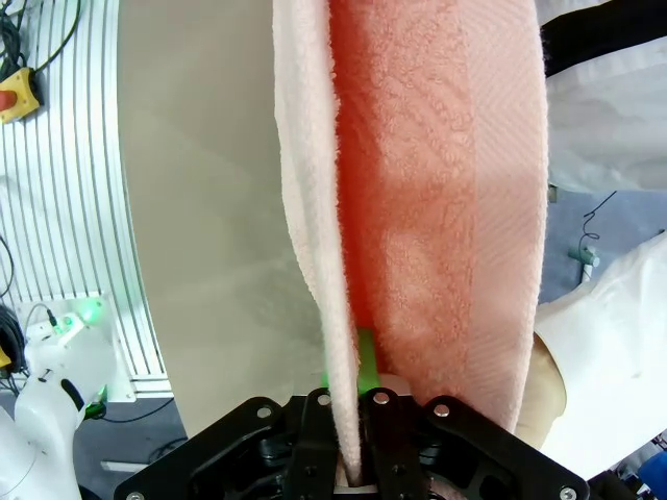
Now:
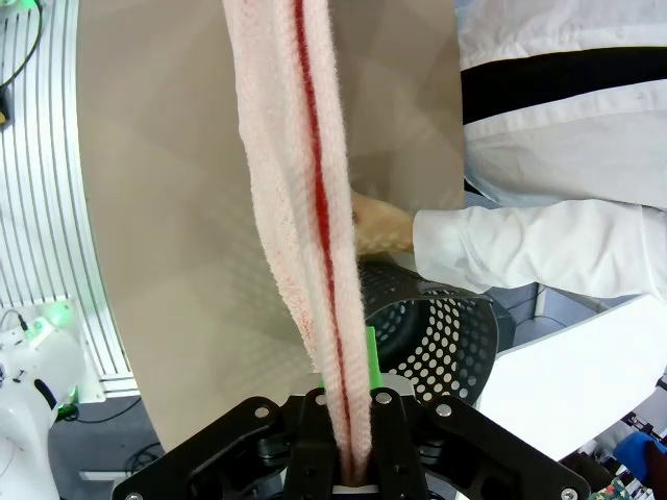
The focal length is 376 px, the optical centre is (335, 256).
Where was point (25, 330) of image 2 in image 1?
[54, 326]
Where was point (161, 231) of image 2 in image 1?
[206, 231]
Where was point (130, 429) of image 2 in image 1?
[157, 423]
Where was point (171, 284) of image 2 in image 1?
[215, 288]
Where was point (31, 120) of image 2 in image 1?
[67, 107]
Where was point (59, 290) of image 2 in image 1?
[92, 285]
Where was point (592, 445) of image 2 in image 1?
[618, 463]
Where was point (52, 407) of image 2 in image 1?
[79, 409]
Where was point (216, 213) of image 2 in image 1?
[267, 214]
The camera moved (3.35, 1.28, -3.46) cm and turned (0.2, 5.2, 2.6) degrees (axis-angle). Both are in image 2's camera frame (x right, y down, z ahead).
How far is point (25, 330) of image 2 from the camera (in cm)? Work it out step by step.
Match in image 1: (54, 326)
Lens distortion: too large to triangulate
Depth by eye ≈ 55.0 cm
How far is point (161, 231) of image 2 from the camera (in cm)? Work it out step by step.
Match in image 1: (206, 231)
Lens distortion: too large to triangulate
Depth by eye ≈ 50.1 cm
